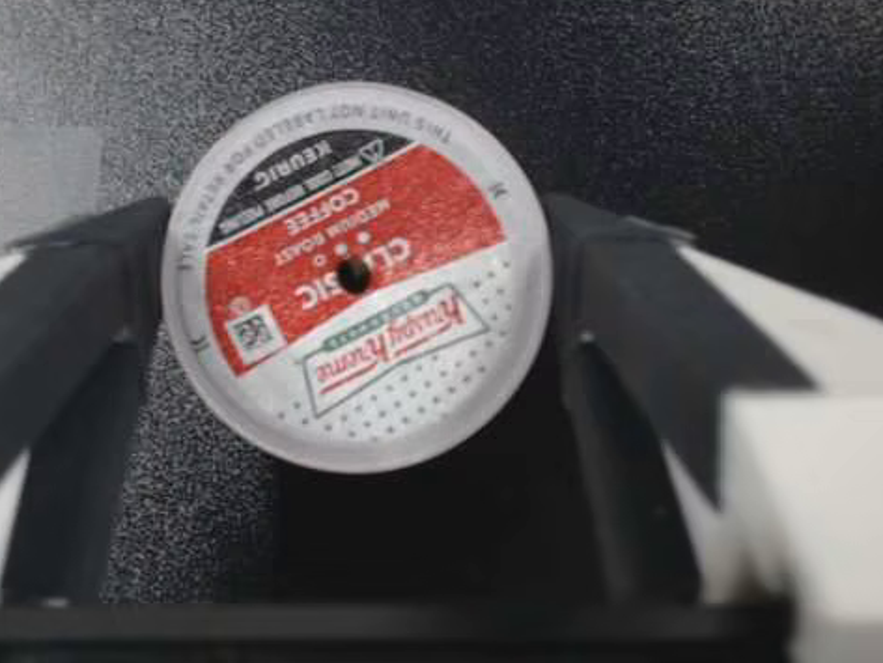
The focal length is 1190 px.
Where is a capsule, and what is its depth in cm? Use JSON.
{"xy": [357, 299], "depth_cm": 15.3}
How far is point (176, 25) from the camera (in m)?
0.197
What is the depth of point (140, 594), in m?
0.187
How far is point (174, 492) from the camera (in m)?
0.189
